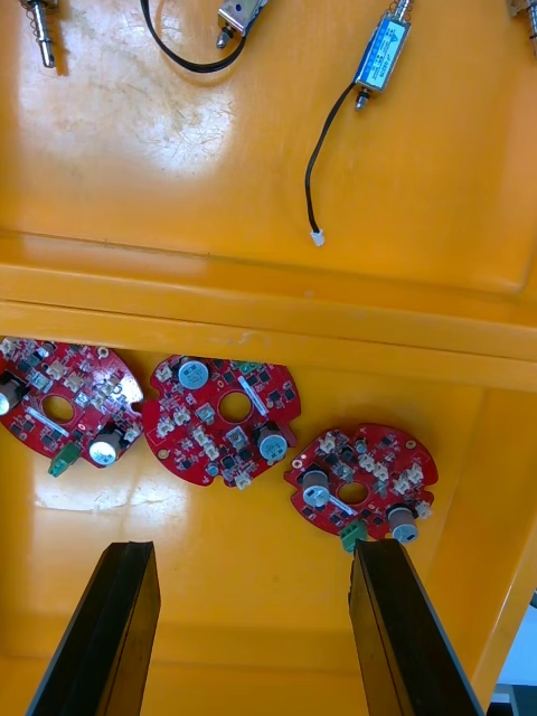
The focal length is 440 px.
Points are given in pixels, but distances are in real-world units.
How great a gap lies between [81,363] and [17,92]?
136 mm

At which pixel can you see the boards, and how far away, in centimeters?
(219, 422), 25.6 centimeters

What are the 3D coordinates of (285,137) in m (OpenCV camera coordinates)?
(0.014, -0.106, 0.219)

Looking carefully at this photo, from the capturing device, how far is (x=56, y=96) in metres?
0.210

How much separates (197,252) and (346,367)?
103 millimetres

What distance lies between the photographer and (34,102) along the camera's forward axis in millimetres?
210

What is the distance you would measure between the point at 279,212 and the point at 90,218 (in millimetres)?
99

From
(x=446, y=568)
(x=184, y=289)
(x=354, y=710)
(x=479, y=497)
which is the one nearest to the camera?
(x=184, y=289)

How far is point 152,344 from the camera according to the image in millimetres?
183

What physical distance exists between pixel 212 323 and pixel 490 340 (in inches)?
4.67

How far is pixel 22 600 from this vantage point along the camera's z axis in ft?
0.994

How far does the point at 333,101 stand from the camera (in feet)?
0.706

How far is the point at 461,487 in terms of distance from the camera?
0.279 metres

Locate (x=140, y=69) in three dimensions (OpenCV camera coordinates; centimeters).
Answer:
(-5.6, -13.3, 20.8)

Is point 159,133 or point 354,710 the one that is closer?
point 159,133

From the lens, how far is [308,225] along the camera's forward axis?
0.765ft

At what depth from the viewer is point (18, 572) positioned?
0.969ft

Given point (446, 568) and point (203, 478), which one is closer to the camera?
point (203, 478)
